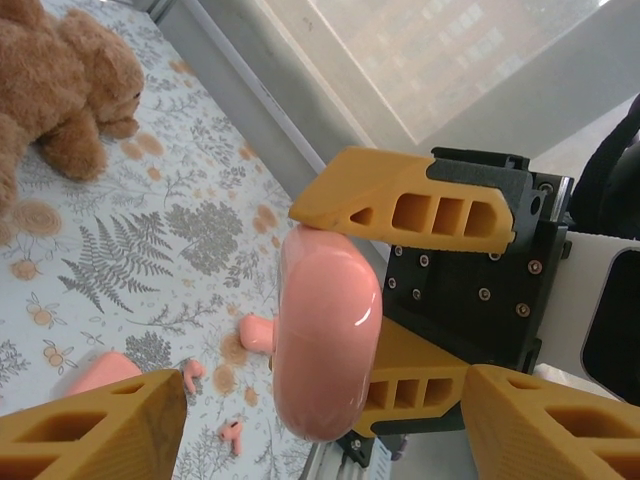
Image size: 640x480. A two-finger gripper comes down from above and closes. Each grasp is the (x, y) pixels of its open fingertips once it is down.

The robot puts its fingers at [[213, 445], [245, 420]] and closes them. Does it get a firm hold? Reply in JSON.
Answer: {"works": true}

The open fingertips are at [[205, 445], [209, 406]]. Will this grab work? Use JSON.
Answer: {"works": false, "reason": "misses"}

